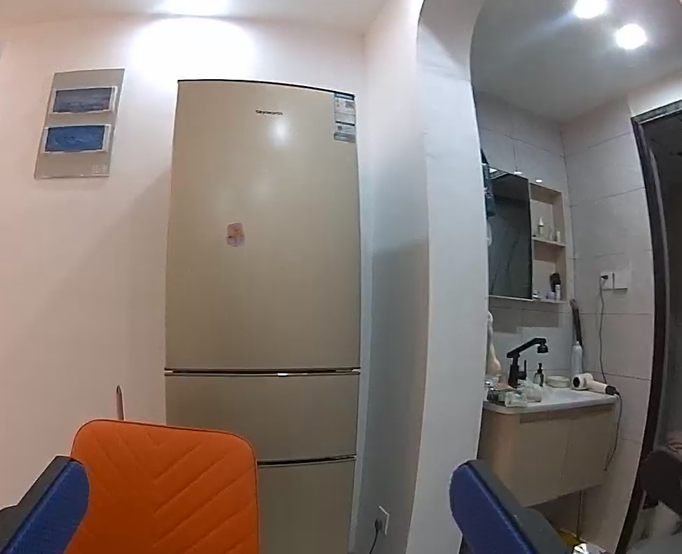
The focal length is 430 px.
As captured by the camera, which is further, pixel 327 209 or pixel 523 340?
pixel 523 340

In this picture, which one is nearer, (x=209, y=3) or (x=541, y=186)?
(x=209, y=3)

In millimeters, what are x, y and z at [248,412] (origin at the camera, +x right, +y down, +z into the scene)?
(-233, 347, 1044)

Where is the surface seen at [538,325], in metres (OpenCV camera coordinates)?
(1.013, 0.211, 2.020)

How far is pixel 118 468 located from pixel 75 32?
6.106 ft

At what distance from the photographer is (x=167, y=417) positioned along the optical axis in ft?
3.207

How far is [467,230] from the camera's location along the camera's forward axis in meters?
1.406

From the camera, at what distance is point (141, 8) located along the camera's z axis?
59.31 inches

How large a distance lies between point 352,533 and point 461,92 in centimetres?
183.5

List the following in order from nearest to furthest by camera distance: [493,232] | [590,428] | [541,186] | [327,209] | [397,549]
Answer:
1. [327,209]
2. [397,549]
3. [590,428]
4. [493,232]
5. [541,186]

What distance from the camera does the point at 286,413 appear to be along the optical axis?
1075 millimetres

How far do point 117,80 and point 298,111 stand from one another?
2.987 ft

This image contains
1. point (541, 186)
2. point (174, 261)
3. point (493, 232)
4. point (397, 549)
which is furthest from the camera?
point (541, 186)

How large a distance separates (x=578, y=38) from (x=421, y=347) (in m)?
1.576

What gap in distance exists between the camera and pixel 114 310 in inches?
55.61

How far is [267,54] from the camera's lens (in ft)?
5.606

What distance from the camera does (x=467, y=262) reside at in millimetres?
1393

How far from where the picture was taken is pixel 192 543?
57.5cm

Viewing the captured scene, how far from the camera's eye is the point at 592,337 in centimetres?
197.6

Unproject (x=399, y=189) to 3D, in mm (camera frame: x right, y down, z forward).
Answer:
(218, -322, 1557)

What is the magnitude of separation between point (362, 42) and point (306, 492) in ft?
6.277

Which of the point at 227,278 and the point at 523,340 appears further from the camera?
the point at 523,340

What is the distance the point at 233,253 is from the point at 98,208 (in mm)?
752
